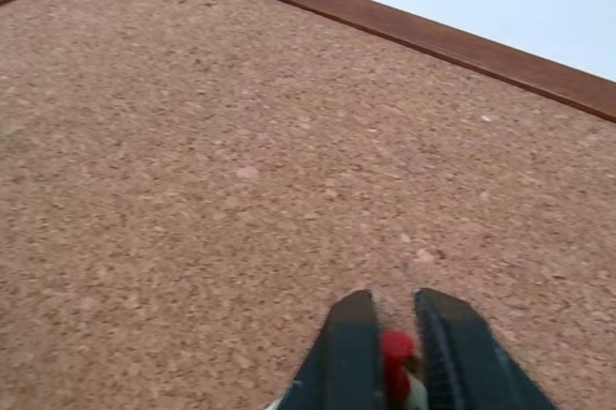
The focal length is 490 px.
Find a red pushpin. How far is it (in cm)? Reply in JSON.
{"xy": [396, 342], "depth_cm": 8.9}
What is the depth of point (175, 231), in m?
0.120
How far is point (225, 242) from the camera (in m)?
0.118
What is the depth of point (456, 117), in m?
0.148
